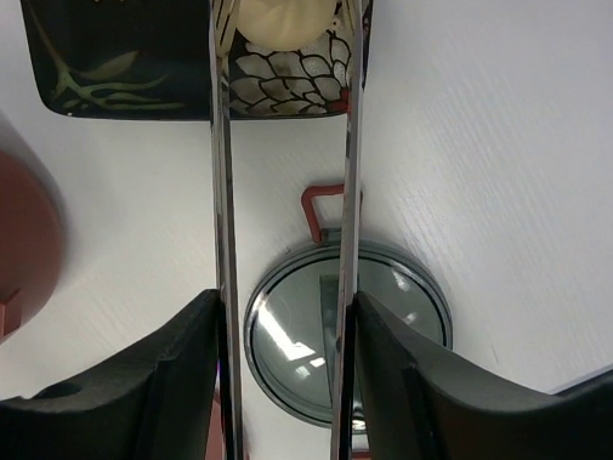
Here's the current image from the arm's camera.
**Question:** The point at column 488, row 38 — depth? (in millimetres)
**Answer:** 272mm

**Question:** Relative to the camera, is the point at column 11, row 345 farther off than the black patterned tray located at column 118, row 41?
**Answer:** Yes

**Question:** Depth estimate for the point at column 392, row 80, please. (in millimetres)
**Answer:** 282mm

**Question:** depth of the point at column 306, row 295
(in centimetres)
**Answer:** 31.3cm

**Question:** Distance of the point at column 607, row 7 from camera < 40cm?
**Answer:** Yes

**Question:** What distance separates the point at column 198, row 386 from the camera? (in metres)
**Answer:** 0.110m

